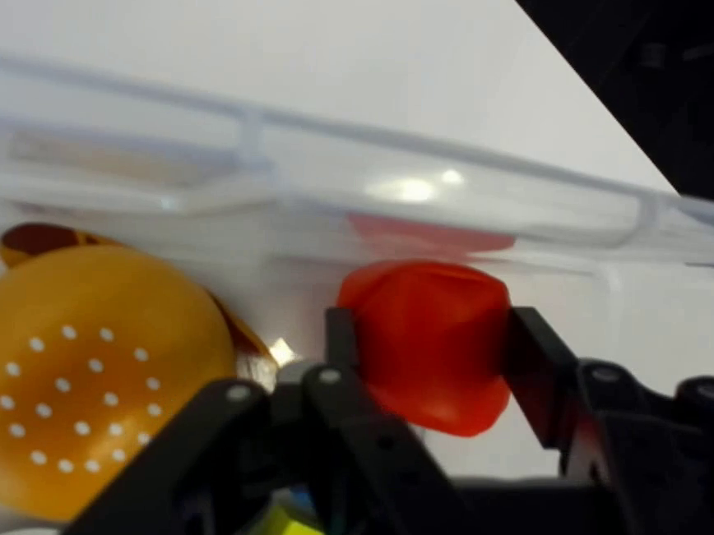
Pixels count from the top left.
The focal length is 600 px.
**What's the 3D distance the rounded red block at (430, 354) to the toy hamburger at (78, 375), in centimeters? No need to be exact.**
9 centimeters

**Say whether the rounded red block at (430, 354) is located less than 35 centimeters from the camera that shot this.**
Yes

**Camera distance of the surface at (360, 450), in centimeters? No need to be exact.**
9 centimeters

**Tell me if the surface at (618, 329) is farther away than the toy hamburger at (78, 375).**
Yes

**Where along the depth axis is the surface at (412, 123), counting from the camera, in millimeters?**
206 millimeters

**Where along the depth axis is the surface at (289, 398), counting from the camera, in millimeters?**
125 millimeters

